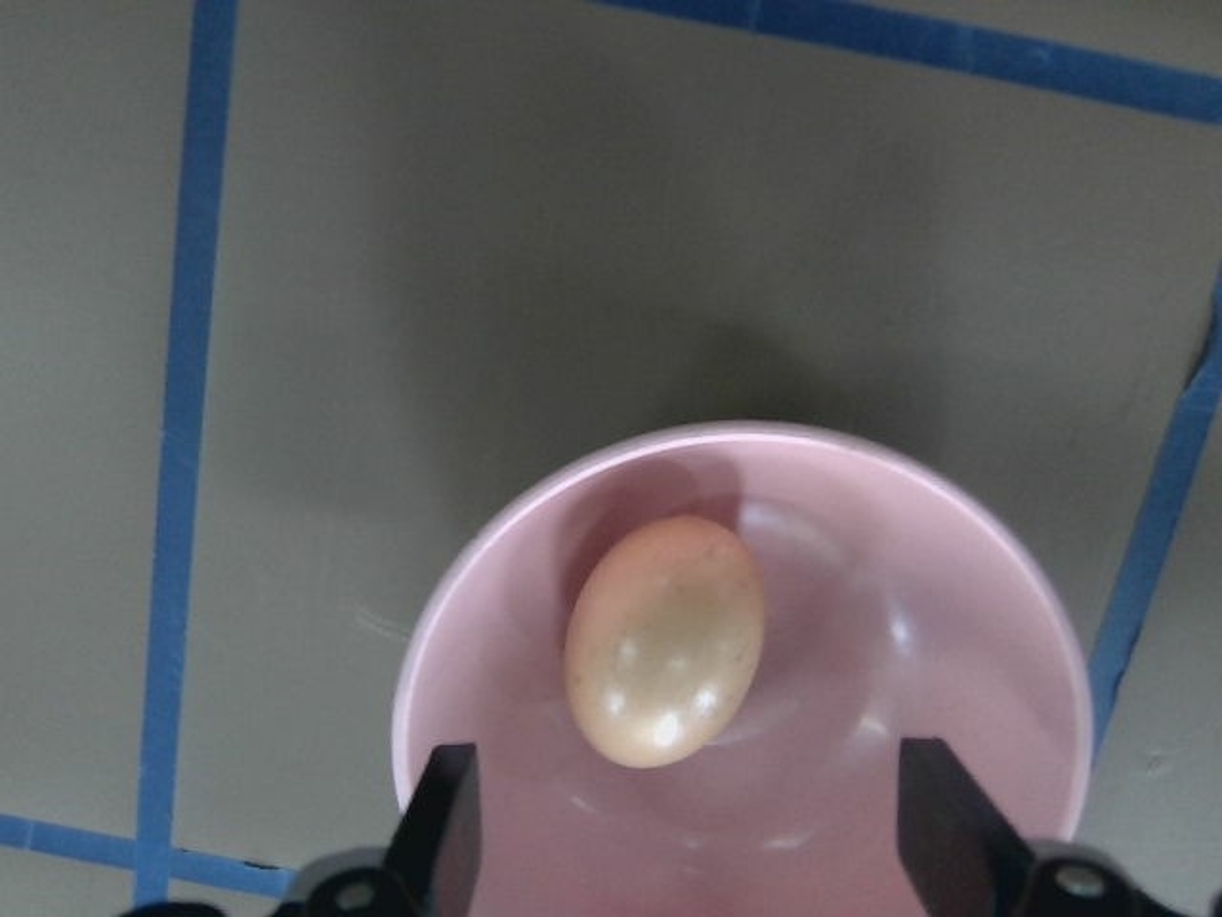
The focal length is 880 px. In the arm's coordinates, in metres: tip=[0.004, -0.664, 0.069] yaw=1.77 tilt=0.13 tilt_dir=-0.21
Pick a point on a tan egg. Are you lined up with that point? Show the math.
Tan egg: at (665, 642)
Spot straight below the gripper: (681, 704)
Offset right in the image ~ -0.004 m
Offset up in the image ~ 0.012 m
Image right, in the arm's axes = (cos(yaw), sin(yaw)) = (cos(1.77), sin(1.77)) = (-0.198, 0.980)
Image up, in the arm's axes = (-sin(yaw), cos(yaw)) = (-0.980, -0.198)
Move = offset right * image right + offset up * image up = -0.004 * (-0.198, 0.980) + 0.012 * (-0.980, -0.198) = (-0.011, -0.006) m
New position = tip + move = (0.004, -0.664) + (-0.011, -0.006) = (-0.007, -0.670) m
Length of the move = sqrt((-0.011)**2 + (-0.006)**2) = 0.013 m
Lined up (within 0.02 m)? 0.013 < 0.02, so yes
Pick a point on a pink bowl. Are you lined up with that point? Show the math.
Pink bowl: at (955, 614)
Spot straight below the gripper: (681, 704)
Offset right in the image ~ 0.059 m
Offset up in the image ~ 0.018 m
Image right, in the arm's axes = (cos(yaw), sin(yaw)) = (cos(1.77), sin(1.77)) = (-0.198, 0.980)
Image up, in the arm's axes = (-sin(yaw), cos(yaw)) = (-0.980, -0.198)
Move = offset right * image right + offset up * image up = 0.059 * (-0.198, 0.980) + 0.018 * (-0.980, -0.198) = (-0.029, 0.054) m
New position = tip + move = (0.004, -0.664) + (-0.029, 0.054) = (-0.025, -0.610) m
Length of the move = sqrt((-0.029)**2 + 0.054**2) = 0.061 m
Lined up (within 0.02 m)? 0.061 >= 0.02, so no
